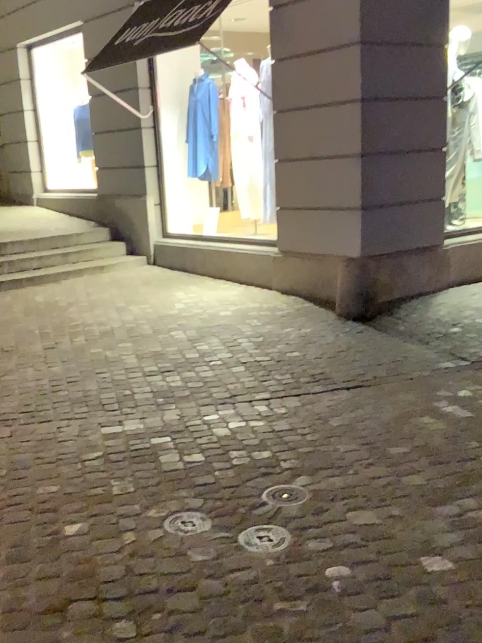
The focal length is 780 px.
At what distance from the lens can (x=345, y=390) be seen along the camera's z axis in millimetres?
4413

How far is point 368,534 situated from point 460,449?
920 millimetres

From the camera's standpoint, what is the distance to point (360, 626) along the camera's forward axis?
217 cm

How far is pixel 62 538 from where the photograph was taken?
2731 millimetres

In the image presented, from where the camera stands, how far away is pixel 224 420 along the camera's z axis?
399cm

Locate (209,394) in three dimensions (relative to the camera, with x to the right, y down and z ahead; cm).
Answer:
(-18, 42, 447)

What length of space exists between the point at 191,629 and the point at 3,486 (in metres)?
1.37

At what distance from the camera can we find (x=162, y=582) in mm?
2420

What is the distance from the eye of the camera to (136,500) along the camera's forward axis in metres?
3.02

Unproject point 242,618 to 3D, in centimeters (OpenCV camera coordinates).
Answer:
(1, 86, 222)

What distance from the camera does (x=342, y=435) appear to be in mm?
3693

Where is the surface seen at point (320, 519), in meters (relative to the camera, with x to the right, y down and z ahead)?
(0.29, 0.72, 2.82)

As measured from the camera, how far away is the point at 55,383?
483cm

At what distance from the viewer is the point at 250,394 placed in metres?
4.44
